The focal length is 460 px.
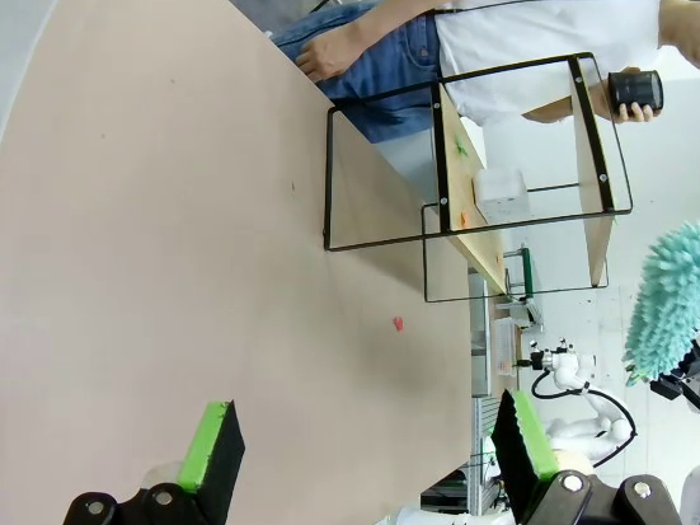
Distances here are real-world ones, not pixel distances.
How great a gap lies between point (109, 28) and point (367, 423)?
1.854ft

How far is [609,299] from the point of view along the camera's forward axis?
309.4 cm

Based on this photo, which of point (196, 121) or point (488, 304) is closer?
point (196, 121)

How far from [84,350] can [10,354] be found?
0.06 m

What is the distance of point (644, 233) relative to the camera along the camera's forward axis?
9.984ft

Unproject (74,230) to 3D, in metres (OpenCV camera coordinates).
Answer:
(-0.182, -0.023, 0.267)

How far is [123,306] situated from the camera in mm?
297

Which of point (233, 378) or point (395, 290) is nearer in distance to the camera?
point (233, 378)

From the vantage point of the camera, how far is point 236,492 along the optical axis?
0.37 metres

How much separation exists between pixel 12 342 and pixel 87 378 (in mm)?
59

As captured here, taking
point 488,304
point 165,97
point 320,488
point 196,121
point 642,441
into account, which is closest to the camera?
point 165,97

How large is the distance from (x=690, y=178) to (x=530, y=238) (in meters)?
1.35

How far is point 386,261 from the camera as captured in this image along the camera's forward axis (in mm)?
749

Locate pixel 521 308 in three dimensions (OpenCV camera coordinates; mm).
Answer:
(968, 251, 2466)

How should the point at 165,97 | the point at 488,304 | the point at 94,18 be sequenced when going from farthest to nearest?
the point at 488,304 > the point at 165,97 > the point at 94,18

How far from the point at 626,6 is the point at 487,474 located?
196.4cm

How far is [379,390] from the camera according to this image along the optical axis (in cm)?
66.5

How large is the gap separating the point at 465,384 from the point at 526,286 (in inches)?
53.69

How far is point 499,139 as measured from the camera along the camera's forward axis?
8.712 ft

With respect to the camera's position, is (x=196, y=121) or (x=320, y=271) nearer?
(x=196, y=121)

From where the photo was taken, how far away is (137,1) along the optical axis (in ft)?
1.06

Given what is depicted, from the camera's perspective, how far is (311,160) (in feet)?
1.85

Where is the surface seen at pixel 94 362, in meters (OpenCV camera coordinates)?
(-0.169, 0.065, 0.268)
